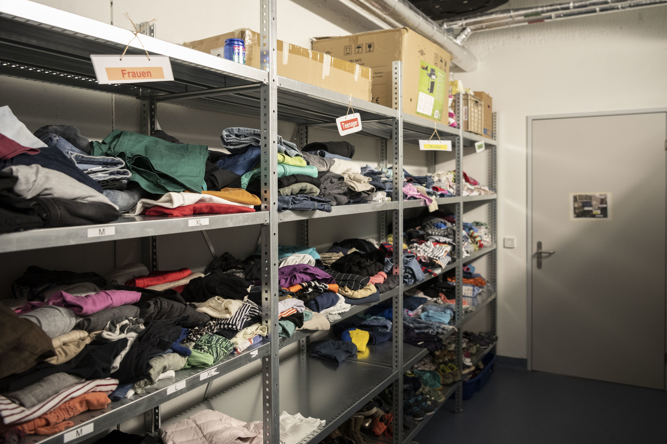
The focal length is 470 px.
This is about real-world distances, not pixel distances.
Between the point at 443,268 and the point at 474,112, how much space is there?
1438mm

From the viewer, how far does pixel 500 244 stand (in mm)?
4732

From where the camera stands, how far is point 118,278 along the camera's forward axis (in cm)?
159

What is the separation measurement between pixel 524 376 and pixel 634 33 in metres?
3.20

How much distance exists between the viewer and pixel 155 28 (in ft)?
6.41

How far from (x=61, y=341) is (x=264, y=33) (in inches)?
42.6

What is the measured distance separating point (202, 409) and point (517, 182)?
12.0 feet

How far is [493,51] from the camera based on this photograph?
4.60 metres

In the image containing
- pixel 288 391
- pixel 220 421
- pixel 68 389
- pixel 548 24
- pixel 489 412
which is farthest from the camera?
pixel 548 24

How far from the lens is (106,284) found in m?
1.51

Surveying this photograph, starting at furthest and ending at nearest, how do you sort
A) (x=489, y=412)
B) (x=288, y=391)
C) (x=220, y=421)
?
(x=489, y=412) > (x=288, y=391) > (x=220, y=421)

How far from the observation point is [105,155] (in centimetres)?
136

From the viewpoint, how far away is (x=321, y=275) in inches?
84.4

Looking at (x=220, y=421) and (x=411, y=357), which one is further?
(x=411, y=357)

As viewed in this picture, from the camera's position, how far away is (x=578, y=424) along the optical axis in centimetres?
348

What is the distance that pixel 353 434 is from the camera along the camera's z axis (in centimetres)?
263

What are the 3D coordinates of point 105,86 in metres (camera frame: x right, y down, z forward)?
(-0.83, -0.49, 1.71)

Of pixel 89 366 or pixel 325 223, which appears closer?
pixel 89 366

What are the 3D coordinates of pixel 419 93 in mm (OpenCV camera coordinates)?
(514, -770, 2838)

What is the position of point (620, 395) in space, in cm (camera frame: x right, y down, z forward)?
(242, 147, 401)

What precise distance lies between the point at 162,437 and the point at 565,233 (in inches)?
155

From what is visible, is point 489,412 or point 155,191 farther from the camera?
point 489,412

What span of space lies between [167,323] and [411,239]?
2.59 meters
